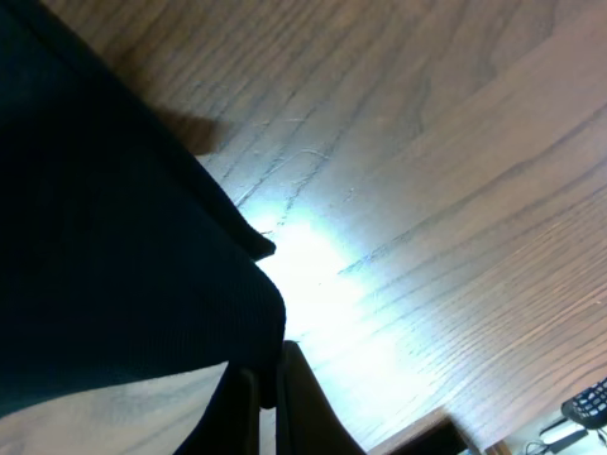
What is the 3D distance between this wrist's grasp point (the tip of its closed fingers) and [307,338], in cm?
13.3

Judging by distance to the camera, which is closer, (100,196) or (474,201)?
(100,196)

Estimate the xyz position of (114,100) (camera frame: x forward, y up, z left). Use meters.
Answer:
(0.143, 0.046, 0.069)

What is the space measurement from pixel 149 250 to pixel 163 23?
0.292 ft

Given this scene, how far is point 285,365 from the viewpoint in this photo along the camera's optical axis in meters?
0.083

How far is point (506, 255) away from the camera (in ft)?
0.768

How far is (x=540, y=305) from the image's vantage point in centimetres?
26.3

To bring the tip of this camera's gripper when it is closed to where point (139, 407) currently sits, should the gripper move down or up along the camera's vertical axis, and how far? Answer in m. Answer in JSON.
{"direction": "down", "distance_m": 0.065}

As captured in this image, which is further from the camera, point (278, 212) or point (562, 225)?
point (562, 225)

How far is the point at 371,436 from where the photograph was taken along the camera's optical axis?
28.6 centimetres

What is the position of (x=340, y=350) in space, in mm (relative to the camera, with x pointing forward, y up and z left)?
(236, -70, -21)

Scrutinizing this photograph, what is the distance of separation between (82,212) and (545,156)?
21.4 cm

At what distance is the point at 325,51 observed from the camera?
15.6 centimetres

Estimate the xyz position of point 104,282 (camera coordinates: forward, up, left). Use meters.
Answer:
(0.172, -0.024, 0.087)

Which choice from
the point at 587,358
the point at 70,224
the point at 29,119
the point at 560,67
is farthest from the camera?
the point at 587,358

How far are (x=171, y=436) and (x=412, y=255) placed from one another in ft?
0.569

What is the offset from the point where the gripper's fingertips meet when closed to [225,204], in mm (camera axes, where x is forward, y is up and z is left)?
(78, 44, 24)

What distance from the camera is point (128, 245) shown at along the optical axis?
0.552ft

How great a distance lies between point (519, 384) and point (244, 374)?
0.286 m

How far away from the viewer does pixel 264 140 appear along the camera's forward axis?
0.544 feet

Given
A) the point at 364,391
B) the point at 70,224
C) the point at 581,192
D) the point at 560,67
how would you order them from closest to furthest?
the point at 70,224, the point at 560,67, the point at 581,192, the point at 364,391

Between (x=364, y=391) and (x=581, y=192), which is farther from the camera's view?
(x=364, y=391)

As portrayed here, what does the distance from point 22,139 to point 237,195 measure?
0.275 ft

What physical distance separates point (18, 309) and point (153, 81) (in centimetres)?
11.6

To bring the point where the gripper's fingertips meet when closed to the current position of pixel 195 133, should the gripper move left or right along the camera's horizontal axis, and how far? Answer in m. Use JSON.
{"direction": "left", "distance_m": 0.033}

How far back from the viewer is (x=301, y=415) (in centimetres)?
6.6

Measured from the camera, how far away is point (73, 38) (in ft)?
0.428
